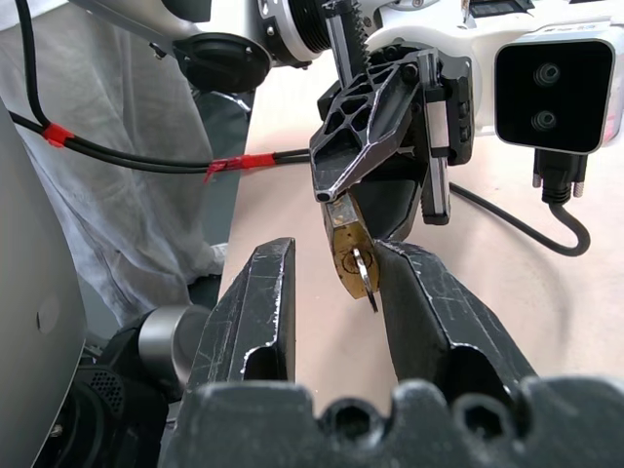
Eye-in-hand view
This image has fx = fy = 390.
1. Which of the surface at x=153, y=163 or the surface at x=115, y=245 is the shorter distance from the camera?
the surface at x=153, y=163
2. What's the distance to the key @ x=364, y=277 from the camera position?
around 0.089 m
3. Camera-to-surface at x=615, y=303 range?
around 0.237 m
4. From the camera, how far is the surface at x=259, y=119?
around 0.432 m
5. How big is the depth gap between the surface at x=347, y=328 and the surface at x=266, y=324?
around 0.183 m
